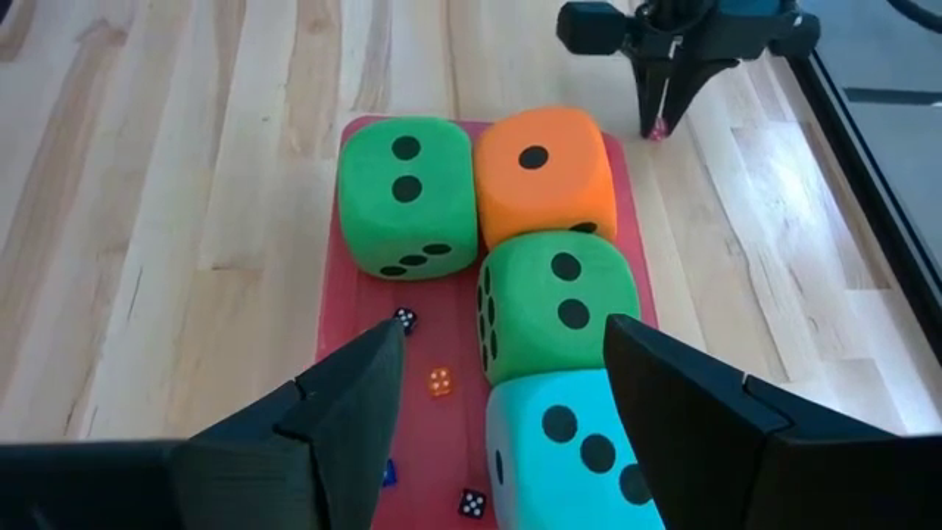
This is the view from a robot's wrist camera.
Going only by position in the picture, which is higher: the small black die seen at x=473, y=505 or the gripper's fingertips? In the picture, the gripper's fingertips appear higher than the small black die seen at x=473, y=505.
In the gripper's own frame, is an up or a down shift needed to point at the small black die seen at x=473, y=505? For pointing at the small black die seen at x=473, y=505, the required vertical shift in the gripper's own frame is down.
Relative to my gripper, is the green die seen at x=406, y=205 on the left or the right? Horizontally, the green die seen at x=406, y=205 is offset from the gripper to the left.
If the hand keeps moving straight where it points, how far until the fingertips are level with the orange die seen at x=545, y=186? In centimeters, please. In the gripper's forward direction, the gap from the tips to the orange die seen at x=545, y=186 measures 17.5 cm.
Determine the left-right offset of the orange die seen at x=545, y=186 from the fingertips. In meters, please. For the fingers to line up with the orange die seen at x=545, y=186, the hand should shift 0.032 m to the right.
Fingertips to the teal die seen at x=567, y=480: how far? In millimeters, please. The teal die seen at x=567, y=480 is located 135 mm from the end effector's fingertips.
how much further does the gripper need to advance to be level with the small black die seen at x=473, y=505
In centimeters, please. Only counting the approach direction, the small black die seen at x=473, y=505 is forward of the fingertip plane by 11.3 cm.
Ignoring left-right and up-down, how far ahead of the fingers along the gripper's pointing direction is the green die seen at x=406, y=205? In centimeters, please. Looking down the gripper's axis, the fingertips are behind the green die seen at x=406, y=205 by 16.5 cm.
